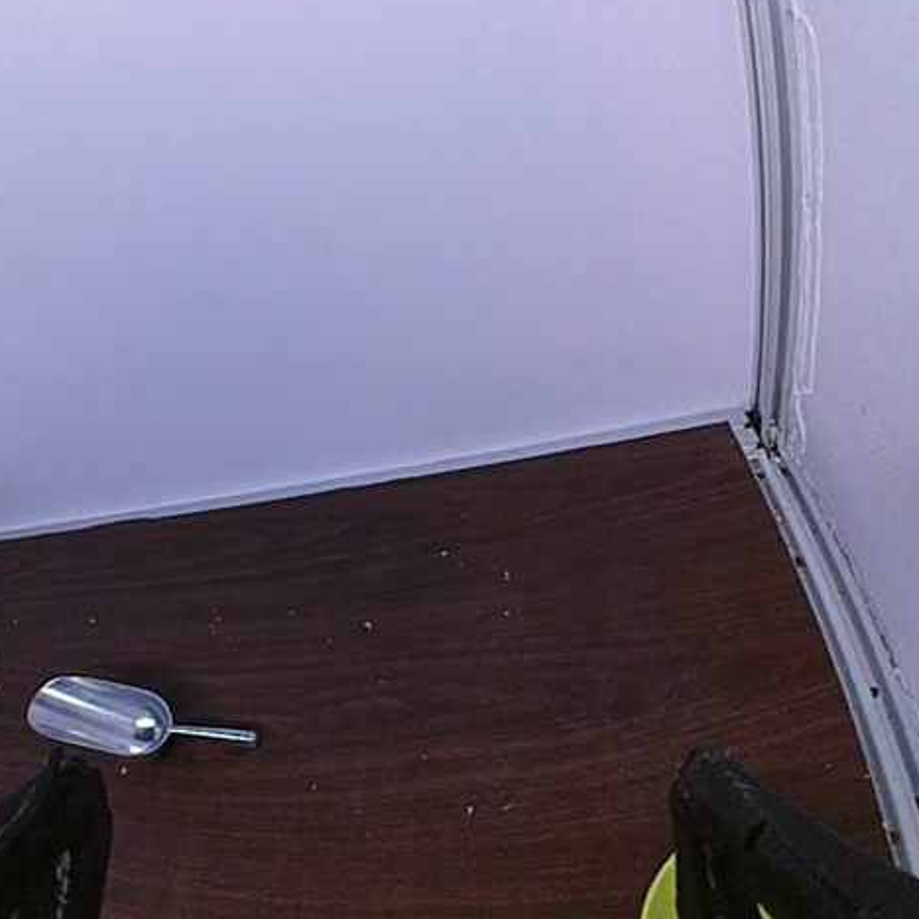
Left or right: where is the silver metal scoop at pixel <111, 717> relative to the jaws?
left
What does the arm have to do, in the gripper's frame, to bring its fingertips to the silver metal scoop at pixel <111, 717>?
left 7.8in; down 10.8in; forward 10.1in
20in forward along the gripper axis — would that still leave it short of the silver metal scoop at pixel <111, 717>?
no
